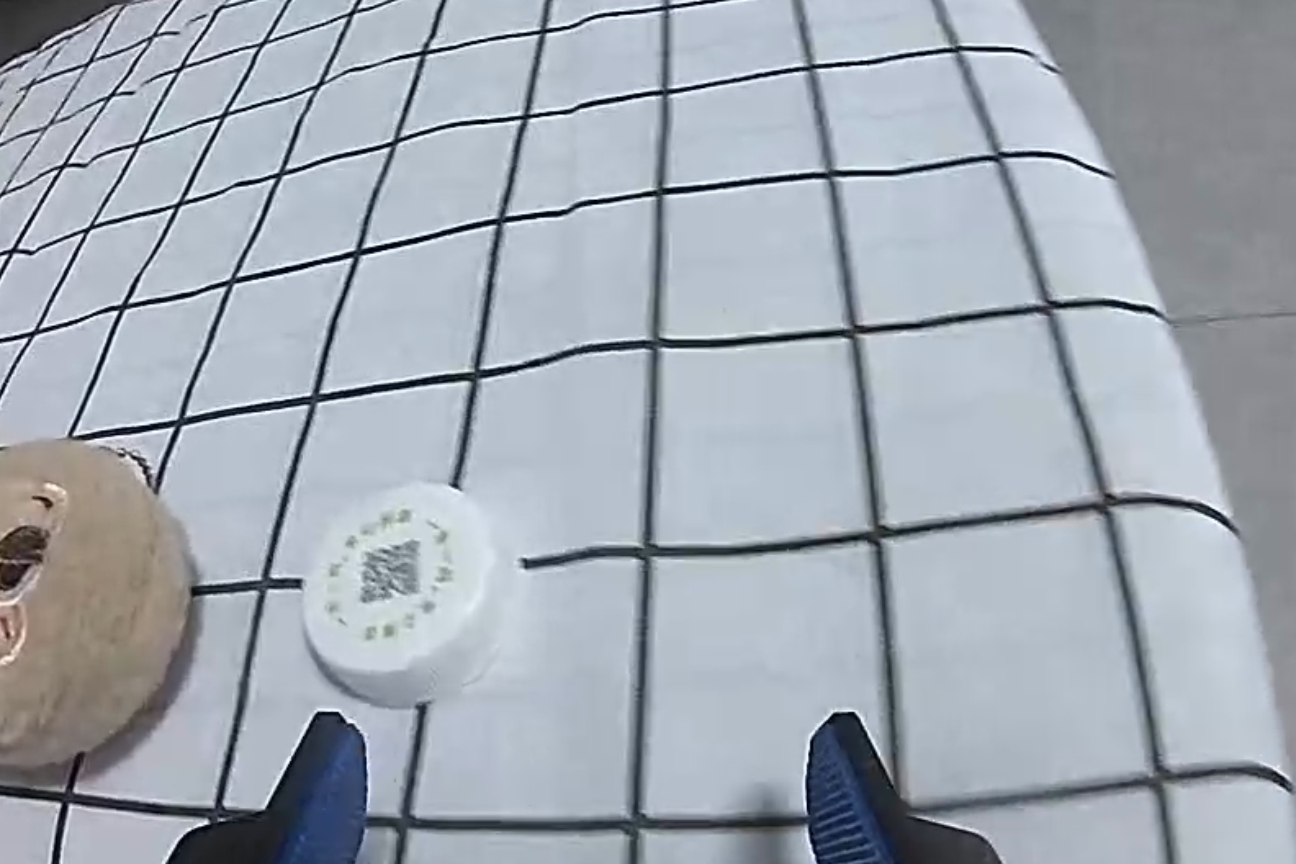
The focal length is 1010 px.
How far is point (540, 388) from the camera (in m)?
0.198
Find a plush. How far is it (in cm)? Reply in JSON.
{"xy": [33, 624], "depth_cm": 15.3}
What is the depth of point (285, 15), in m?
0.348
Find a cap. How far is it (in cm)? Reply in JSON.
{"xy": [409, 599], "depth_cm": 16.6}
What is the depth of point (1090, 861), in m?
0.120
